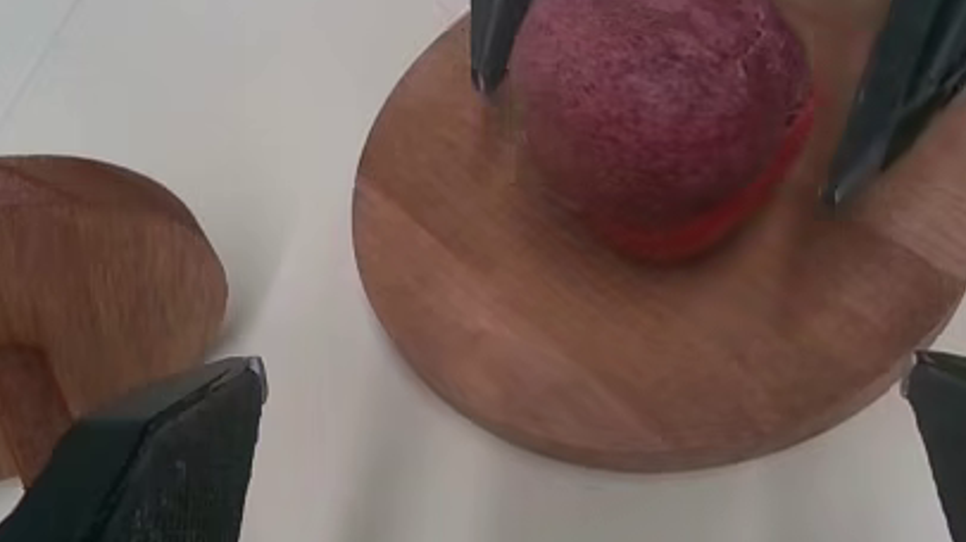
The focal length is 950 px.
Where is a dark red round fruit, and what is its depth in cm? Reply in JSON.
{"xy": [660, 70], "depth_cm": 16.1}
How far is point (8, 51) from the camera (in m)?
0.31
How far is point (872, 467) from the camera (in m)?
0.18
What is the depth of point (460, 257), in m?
0.21
